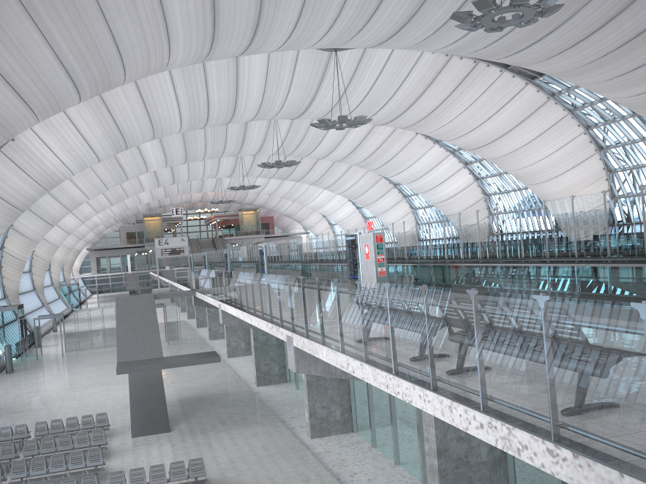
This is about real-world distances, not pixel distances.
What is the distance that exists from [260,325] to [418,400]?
28.5 feet

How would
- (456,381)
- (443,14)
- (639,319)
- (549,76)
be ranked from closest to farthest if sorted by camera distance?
(639,319)
(456,381)
(443,14)
(549,76)

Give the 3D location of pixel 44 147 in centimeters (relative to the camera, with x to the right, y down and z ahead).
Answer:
(-1730, -589, 4027)

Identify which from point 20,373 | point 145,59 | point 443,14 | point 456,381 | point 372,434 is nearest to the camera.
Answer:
point 456,381

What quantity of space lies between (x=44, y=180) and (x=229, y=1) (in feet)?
75.2

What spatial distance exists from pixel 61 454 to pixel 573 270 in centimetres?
1598

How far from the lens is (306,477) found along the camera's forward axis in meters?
18.5

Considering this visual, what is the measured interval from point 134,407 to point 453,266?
16.0m

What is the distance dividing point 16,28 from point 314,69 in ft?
78.2

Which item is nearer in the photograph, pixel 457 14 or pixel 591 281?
pixel 591 281

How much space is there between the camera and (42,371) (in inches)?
1641

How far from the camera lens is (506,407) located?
519cm

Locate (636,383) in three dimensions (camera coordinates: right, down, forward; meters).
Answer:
(1.84, 0.83, 3.83)

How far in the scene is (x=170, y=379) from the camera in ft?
116

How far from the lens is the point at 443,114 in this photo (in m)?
50.4

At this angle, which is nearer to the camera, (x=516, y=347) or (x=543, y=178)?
(x=516, y=347)

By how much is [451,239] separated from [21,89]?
57.1 feet

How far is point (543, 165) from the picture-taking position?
53.6 meters

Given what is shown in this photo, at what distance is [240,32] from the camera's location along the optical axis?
28.7 metres

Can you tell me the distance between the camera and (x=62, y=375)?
129ft

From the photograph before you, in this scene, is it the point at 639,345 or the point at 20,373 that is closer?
the point at 639,345

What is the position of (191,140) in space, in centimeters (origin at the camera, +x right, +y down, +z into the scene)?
(-1237, -951, 6091)

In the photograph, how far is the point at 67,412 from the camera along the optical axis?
2908cm
